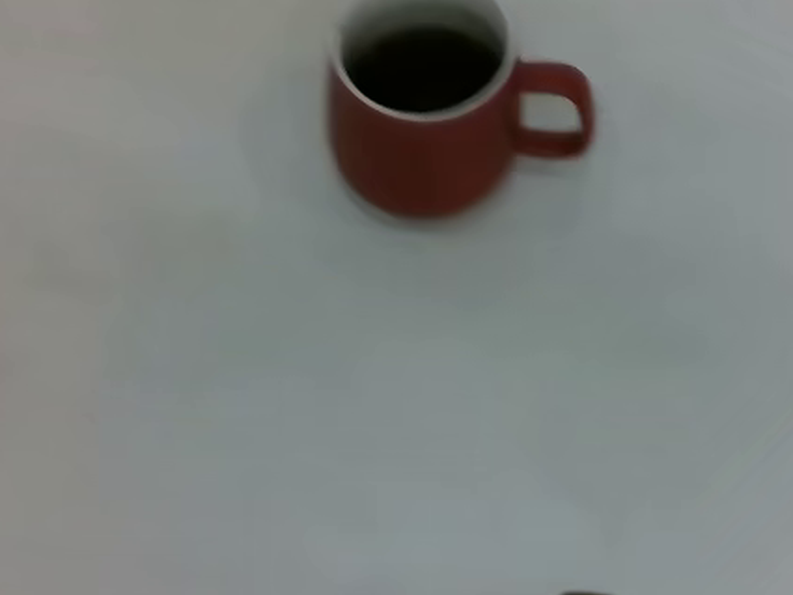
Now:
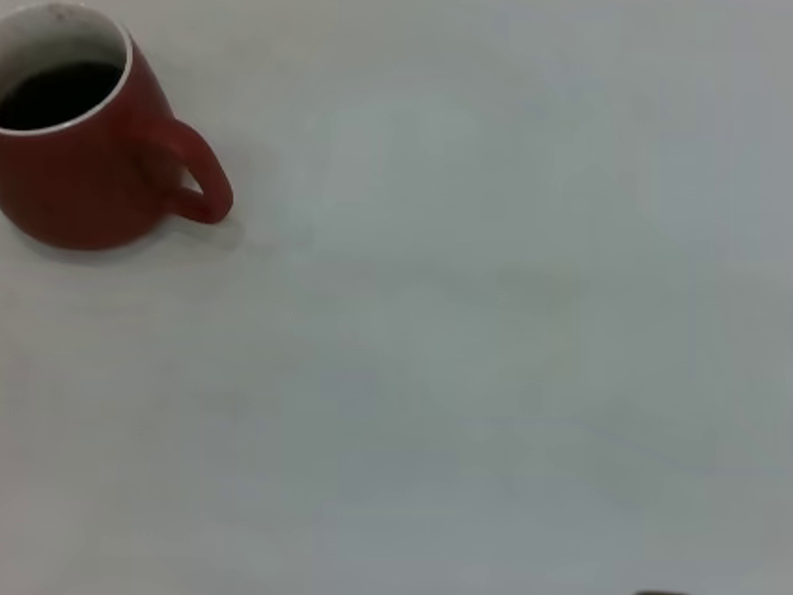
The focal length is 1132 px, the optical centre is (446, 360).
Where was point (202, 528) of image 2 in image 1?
[157, 509]
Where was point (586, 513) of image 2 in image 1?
[538, 499]
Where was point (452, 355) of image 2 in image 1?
[410, 332]
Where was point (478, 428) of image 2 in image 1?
[434, 409]
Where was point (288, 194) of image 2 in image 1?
[245, 154]
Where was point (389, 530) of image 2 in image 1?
[343, 513]
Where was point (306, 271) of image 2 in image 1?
[263, 239]
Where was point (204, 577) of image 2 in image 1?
[159, 558]
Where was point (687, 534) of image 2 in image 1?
[635, 521]
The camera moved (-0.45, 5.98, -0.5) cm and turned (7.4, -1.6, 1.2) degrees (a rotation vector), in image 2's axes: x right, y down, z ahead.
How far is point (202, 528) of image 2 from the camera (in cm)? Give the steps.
In image 1: (157, 509)
Lens distortion: small
Corrected for the turn = (157, 509) rotated by (-7.4, 1.6, -1.2) degrees = (188, 666)
Disparity in y = 666 - 528 = 138 px
Pixels from centre = 666 - 360 = 306 px
Depth = (focal length * move down - pixels from centre * move ahead) / disparity = (1132 * 5.98 - 306 * (-0.5)) / 138 = (6769.36 - (-153)) / 138 = 6922.36 / 138 = 50.2 cm
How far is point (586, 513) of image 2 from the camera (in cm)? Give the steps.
In image 1: (538, 499)
Lens distortion: small
Corrected for the turn = (538, 499) rotated by (-7.4, 1.6, -1.2) degrees = (577, 649)
Disparity in y = 649 - 513 = 136 px
Pixels from centre = 649 - 360 = 289 px
Depth = (focal length * move down - pixels from centre * move ahead) / disparity = (1132 * 5.98 - 289 * (-0.5)) / 136 = (6769.36 - (-144.5)) / 136 = 6913.86 / 136 = 50.8 cm
